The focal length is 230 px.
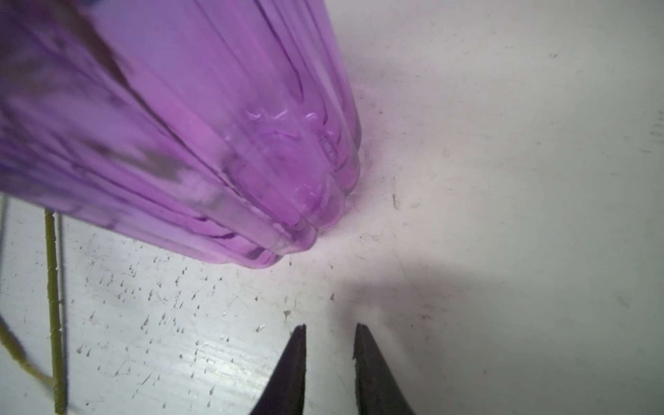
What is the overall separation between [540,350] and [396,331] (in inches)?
2.44

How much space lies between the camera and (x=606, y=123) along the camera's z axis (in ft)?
0.401

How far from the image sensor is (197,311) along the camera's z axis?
130 millimetres

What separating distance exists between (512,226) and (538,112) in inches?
2.53

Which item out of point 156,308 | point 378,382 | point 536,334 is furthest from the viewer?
point 156,308

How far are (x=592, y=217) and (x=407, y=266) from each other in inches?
3.57

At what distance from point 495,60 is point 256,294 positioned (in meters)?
0.191

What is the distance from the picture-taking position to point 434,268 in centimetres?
11.7

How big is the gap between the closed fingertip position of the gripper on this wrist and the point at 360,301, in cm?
3.0

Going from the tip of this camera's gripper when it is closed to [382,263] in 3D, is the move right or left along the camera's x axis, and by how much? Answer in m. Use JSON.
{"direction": "right", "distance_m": 0.028}

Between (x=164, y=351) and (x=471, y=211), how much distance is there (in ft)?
0.590

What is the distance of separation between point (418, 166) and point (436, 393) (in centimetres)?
10.3

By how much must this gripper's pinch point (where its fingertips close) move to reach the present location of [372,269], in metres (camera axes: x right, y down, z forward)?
(0.023, -0.018, 0.027)

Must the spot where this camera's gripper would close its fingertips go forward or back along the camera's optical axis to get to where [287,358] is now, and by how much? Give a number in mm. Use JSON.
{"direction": "back", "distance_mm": 20}

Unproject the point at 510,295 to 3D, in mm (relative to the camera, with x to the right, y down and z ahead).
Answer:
(85, 40, 110)

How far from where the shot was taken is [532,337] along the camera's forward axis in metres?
0.104

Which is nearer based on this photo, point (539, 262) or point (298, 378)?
point (298, 378)

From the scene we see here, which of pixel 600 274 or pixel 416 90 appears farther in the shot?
pixel 416 90

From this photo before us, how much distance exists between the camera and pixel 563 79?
0.433ft

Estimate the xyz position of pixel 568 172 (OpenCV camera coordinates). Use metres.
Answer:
(0.122, -0.015, 0.119)

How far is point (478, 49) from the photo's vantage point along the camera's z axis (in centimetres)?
14.5

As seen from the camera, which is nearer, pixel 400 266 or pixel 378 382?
pixel 378 382

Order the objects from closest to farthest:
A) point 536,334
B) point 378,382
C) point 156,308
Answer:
point 378,382 < point 536,334 < point 156,308

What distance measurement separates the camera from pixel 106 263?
0.480ft

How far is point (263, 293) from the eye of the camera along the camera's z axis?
5.01 inches

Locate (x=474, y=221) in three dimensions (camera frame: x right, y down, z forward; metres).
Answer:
(0.074, 0.009, 0.120)

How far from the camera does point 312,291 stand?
123mm
